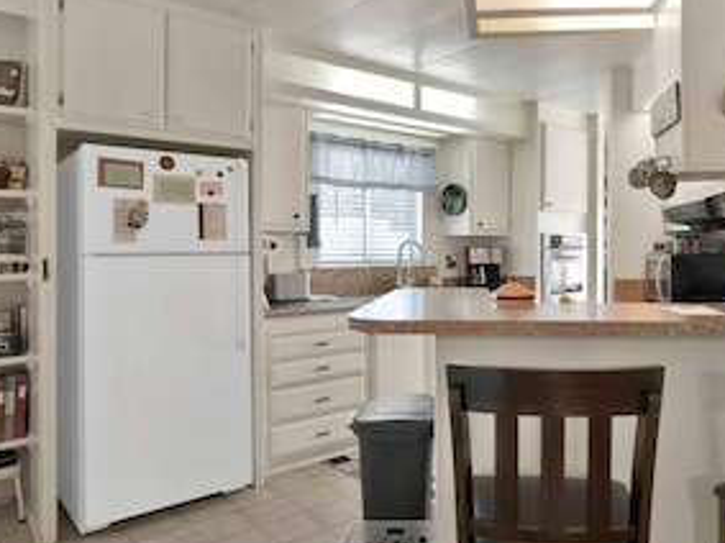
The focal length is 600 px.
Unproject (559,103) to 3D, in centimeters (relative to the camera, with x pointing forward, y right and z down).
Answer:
(465, 163, -136)

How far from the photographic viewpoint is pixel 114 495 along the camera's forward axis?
9.46 feet

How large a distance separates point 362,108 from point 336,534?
2553 millimetres

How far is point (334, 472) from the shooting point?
11.3ft

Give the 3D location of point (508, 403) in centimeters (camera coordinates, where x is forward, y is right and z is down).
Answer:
(112, 29, 25)

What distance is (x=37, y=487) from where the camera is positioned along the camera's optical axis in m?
2.90

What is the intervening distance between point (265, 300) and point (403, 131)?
76.7 inches

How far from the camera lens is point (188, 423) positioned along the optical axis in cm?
306

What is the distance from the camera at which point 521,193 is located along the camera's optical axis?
4828 mm

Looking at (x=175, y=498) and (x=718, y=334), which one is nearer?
(x=718, y=334)

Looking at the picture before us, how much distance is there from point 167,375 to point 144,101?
127 cm

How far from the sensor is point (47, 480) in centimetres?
290

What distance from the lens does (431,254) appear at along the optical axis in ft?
16.2

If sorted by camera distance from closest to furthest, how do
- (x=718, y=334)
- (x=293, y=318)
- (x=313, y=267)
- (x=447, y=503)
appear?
(x=718, y=334) < (x=447, y=503) < (x=293, y=318) < (x=313, y=267)

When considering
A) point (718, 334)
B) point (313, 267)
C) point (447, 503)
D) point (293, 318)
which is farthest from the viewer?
point (313, 267)

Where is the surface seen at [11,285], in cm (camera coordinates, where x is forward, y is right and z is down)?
(330, -162, 6)

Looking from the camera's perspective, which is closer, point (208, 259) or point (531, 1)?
point (531, 1)

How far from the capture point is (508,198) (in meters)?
4.91

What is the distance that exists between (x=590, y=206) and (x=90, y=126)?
3.69 metres

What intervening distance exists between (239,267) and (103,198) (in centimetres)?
67

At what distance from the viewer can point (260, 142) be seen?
11.0 feet

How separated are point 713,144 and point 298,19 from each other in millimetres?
2244
